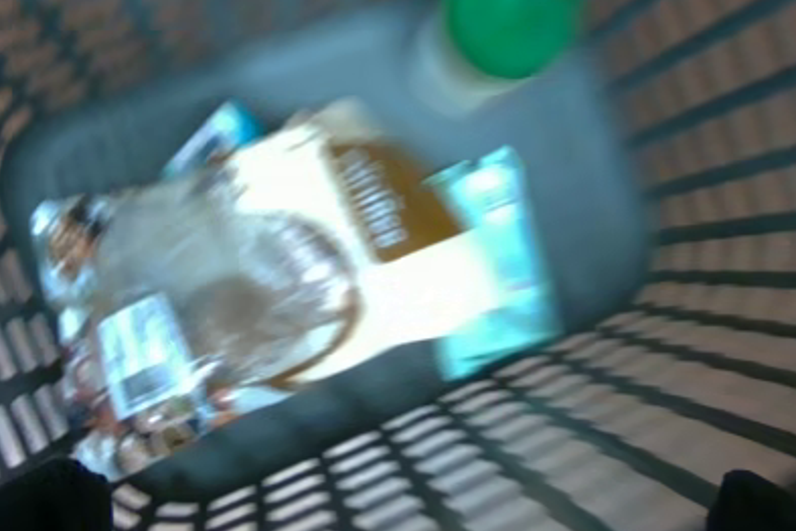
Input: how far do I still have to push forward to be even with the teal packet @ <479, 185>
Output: approx. 31.2 centimetres
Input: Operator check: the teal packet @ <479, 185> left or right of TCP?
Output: right
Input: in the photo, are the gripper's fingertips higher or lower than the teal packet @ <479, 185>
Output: lower
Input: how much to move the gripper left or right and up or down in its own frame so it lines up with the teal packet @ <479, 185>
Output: right 4.4 centimetres, down 5.9 centimetres
